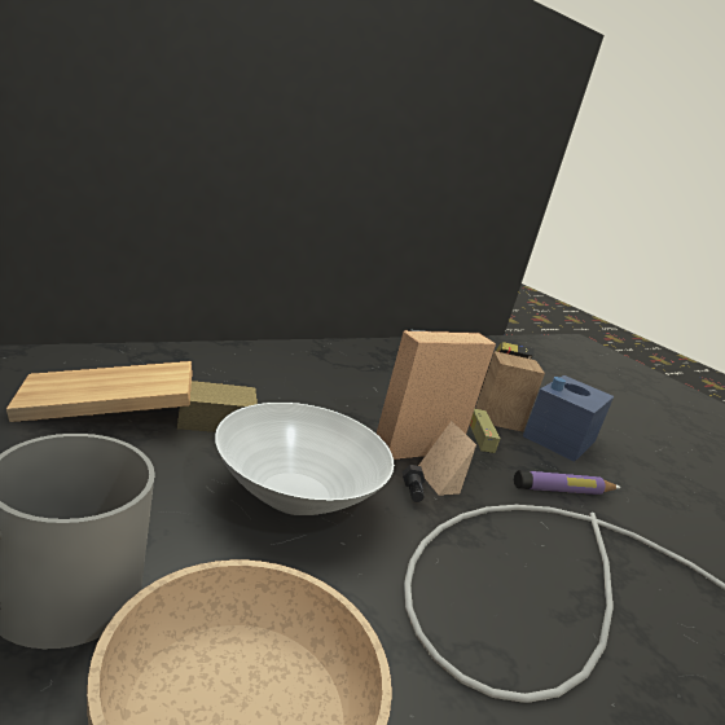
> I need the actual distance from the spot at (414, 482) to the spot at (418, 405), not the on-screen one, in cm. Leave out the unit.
7.7
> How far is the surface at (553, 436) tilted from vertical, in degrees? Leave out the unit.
0
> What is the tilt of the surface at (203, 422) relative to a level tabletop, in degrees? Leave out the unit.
90
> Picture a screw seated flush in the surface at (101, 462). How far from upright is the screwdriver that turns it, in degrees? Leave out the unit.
90
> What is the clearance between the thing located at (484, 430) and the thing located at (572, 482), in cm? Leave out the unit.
5.2
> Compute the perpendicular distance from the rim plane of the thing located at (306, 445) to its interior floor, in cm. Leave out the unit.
4.6
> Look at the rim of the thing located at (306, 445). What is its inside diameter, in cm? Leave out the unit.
14.1
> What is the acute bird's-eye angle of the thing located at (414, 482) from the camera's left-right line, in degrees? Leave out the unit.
88
